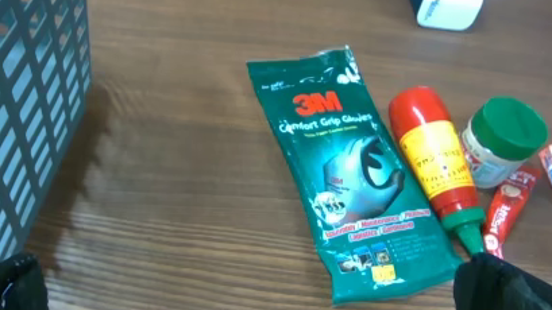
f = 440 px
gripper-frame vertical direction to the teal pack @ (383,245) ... Down
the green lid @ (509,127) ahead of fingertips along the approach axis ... 310mm
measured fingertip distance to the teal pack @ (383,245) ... 329mm
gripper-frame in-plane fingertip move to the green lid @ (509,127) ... Right by 245mm, down by 121mm
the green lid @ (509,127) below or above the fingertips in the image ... Above
